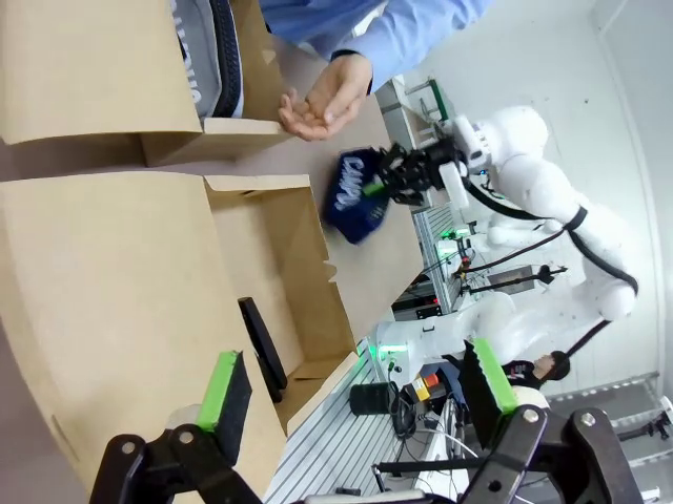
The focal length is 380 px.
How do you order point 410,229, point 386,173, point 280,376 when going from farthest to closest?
1. point 410,229
2. point 386,173
3. point 280,376

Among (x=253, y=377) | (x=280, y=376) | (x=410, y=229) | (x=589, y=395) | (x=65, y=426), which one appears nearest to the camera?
(x=65, y=426)

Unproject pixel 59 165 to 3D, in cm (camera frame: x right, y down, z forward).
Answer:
(-23.9, -8.0, 26.2)

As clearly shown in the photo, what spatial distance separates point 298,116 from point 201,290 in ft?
0.89

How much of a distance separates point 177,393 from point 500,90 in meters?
3.32

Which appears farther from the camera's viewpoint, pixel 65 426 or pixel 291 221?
pixel 291 221

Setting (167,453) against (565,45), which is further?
(565,45)

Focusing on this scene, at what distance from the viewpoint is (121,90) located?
0.23 metres

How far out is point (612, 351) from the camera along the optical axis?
110.26 inches

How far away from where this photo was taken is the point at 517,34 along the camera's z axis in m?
2.59

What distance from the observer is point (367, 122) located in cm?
99.5

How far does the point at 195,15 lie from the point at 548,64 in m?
3.25

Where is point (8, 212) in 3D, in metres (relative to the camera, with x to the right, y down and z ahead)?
(-0.151, -0.021, 0.128)

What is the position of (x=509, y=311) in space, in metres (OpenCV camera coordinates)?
(0.428, 0.133, 0.873)

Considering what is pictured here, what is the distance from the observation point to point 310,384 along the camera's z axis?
16.28 inches

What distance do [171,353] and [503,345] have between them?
2.750 feet

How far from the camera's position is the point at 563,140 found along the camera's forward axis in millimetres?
2672

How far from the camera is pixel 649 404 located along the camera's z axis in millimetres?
2319

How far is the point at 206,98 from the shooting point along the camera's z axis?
0.34 m

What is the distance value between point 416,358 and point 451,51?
2.85 metres

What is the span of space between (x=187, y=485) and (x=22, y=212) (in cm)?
14.5

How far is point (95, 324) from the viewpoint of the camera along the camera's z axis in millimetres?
165

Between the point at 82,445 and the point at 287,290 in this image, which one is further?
the point at 287,290
